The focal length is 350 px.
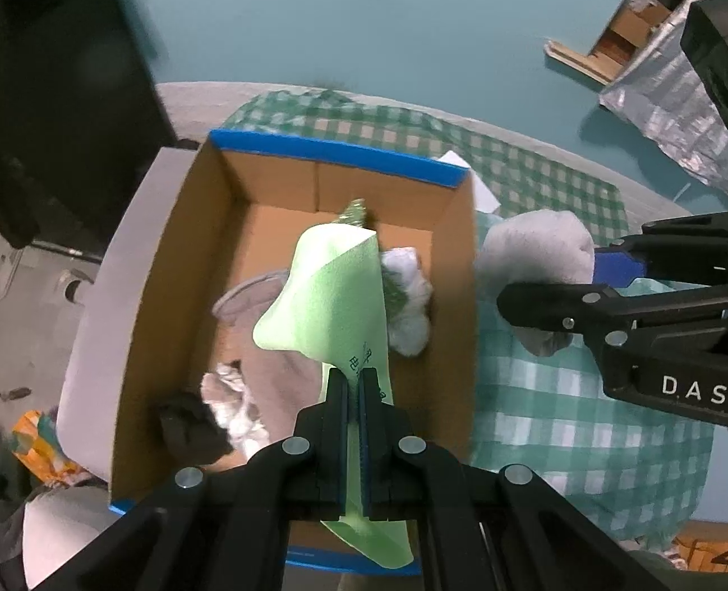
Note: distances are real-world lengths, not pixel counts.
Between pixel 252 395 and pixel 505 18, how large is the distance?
800mm

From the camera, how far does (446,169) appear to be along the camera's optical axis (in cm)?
25.5

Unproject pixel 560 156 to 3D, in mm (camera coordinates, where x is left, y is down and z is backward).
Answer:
(-594, -410, -847)

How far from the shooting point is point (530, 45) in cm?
54.5

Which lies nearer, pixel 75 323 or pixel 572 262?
pixel 572 262

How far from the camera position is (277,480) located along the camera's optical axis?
65 millimetres

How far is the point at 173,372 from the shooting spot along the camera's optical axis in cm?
24.7

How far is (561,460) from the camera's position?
12.01 inches

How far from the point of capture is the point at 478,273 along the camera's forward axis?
6.12 inches

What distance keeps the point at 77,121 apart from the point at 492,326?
88.0 cm

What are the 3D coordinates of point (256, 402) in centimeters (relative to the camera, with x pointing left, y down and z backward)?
(8.0, 8.0, -23.8)

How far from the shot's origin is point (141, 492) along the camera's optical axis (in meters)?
0.19

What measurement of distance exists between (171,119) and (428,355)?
1.09m

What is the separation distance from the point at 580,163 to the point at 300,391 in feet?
3.46

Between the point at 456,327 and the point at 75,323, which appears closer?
the point at 456,327

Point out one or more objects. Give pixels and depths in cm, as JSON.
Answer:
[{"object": "light green cloth", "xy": [328, 299], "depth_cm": 12.4}, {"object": "open cardboard box", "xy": [183, 260], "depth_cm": 24.6}]

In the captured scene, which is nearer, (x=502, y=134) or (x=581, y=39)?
(x=581, y=39)

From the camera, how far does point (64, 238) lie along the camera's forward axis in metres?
0.67
